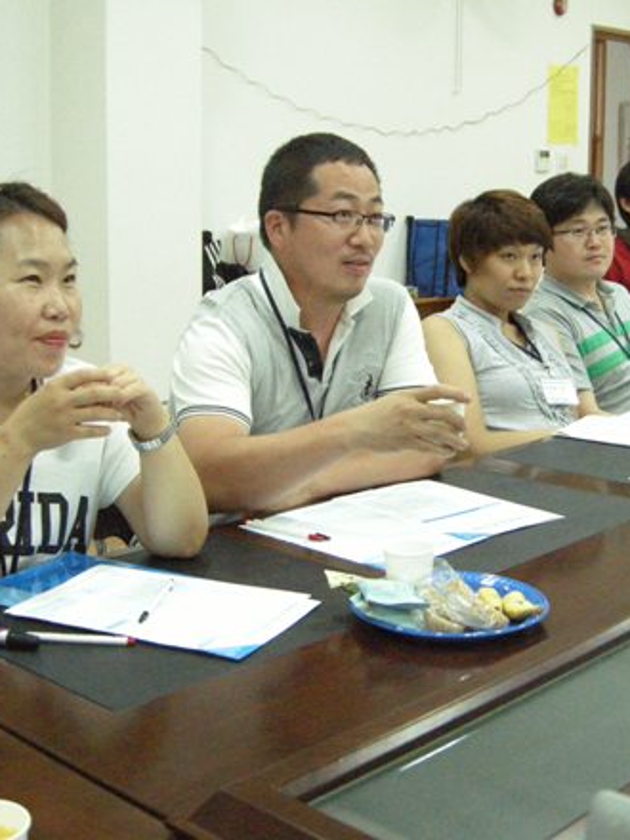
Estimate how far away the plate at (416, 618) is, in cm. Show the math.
Edges: (349, 607), (550, 607)
True size: about 24.1 cm
Apparent size = 550 - 349 = 201 px
Focal length: about 1230 px
Depth = focal length * true size / apparent size = 1230 * 24.1 / 201 = 147.5 cm
